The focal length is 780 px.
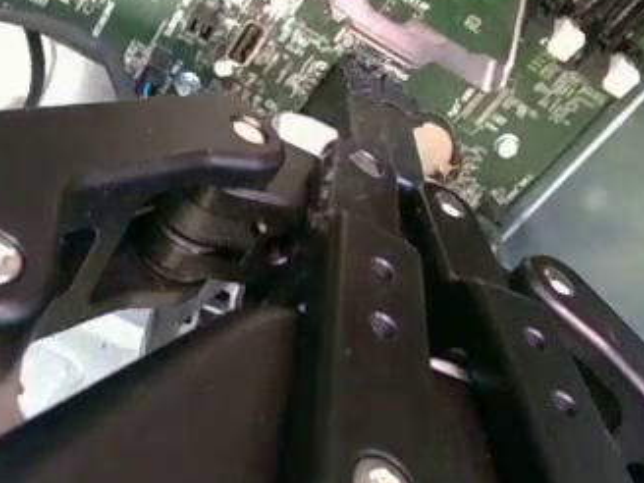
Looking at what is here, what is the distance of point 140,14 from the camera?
0.217m

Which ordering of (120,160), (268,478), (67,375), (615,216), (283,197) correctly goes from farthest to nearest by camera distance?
(615,216) → (67,375) → (283,197) → (120,160) → (268,478)

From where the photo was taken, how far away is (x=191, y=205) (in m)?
0.107

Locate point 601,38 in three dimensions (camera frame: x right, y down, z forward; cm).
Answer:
(7.6, -5.5, 20.8)

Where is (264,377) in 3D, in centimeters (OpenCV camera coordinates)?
(-0.6, 1.3, 7.9)

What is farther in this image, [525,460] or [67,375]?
[67,375]

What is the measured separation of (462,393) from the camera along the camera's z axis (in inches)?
3.65

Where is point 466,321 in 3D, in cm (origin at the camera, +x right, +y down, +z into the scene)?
(1.8, 1.0, 10.1)

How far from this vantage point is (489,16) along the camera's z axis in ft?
0.714

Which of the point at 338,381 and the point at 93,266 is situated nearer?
the point at 338,381

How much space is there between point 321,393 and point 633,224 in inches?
6.37

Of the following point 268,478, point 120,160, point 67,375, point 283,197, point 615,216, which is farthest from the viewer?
point 615,216

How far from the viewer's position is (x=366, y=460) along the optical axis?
6.7cm

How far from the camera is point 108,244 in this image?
98 millimetres

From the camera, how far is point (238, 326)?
8.3 cm

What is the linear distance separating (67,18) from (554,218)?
0.157 m

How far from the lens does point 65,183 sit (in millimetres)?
83

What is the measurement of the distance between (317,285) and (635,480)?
50 mm

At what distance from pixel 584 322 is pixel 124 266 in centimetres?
6.4

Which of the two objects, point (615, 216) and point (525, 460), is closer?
point (525, 460)

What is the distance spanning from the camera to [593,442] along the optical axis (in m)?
0.084

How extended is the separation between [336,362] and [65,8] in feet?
0.581

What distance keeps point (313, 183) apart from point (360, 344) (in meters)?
0.045
